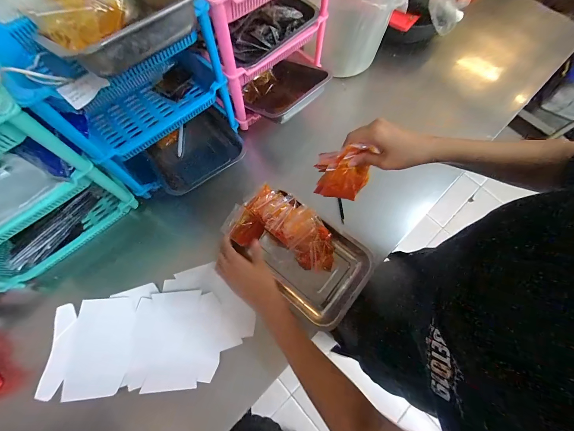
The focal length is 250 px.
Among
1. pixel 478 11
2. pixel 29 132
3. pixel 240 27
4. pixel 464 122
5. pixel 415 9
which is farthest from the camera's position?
pixel 464 122

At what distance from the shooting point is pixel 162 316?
20.79 inches

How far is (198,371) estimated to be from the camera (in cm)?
47.9

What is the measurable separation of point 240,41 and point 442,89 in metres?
0.884

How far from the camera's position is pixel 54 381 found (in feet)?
1.528

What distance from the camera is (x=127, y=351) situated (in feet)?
1.653

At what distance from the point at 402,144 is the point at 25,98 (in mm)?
506

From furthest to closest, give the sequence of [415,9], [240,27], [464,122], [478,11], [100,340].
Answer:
[464,122], [478,11], [415,9], [240,27], [100,340]

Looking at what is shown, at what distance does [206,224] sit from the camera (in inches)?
32.54

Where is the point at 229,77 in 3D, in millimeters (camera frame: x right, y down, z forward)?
(-121, -292, 530)

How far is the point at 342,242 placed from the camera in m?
0.576

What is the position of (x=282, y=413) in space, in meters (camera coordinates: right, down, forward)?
(-0.023, 0.911, 1.156)

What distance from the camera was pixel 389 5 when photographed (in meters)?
0.593

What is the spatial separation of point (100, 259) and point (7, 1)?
0.548 meters

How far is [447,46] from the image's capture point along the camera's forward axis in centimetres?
92.3

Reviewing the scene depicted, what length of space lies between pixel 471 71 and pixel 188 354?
1.376 m

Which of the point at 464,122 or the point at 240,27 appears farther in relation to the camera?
the point at 464,122

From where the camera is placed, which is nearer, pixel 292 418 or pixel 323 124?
pixel 323 124

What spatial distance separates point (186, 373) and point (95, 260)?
0.424 m

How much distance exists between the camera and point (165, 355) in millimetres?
499

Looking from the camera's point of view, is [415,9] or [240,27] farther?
[415,9]

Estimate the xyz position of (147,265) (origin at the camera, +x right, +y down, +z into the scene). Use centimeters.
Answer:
(-44.4, 16.0, 79.8)

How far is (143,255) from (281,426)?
963 millimetres
